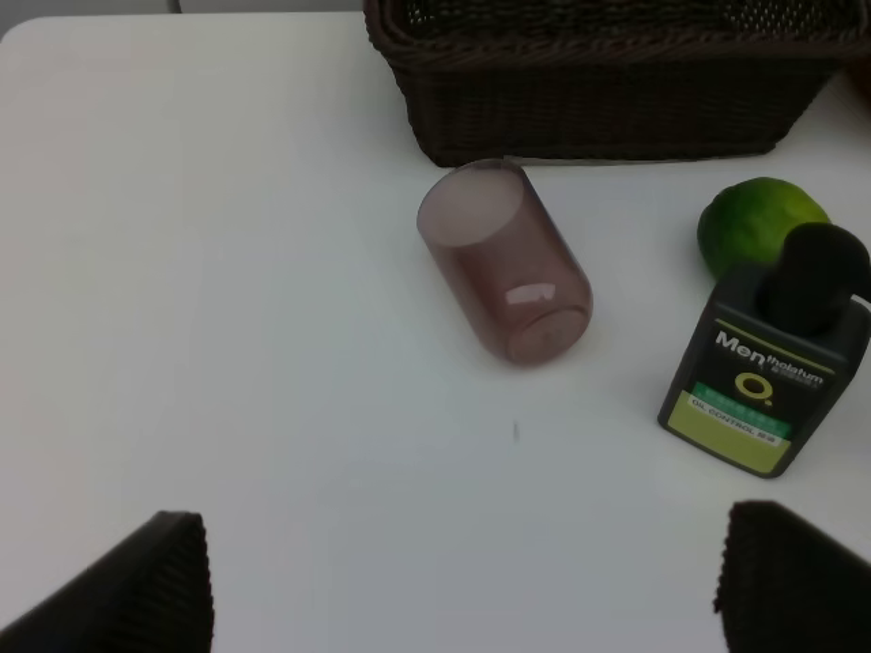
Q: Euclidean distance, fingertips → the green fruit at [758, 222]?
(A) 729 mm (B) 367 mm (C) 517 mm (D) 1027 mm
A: B
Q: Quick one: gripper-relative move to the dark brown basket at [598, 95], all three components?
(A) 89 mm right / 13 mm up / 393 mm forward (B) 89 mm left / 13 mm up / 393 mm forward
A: A
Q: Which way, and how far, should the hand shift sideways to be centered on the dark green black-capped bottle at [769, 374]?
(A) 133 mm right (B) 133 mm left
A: A
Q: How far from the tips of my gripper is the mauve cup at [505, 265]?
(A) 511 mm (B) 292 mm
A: B
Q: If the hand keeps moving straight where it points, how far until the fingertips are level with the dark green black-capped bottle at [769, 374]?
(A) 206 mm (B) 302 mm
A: A
